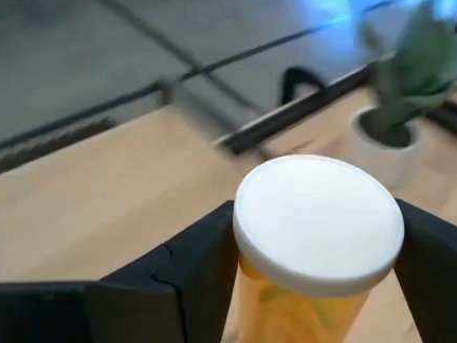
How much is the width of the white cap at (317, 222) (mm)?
42
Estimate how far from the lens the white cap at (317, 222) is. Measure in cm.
8.5
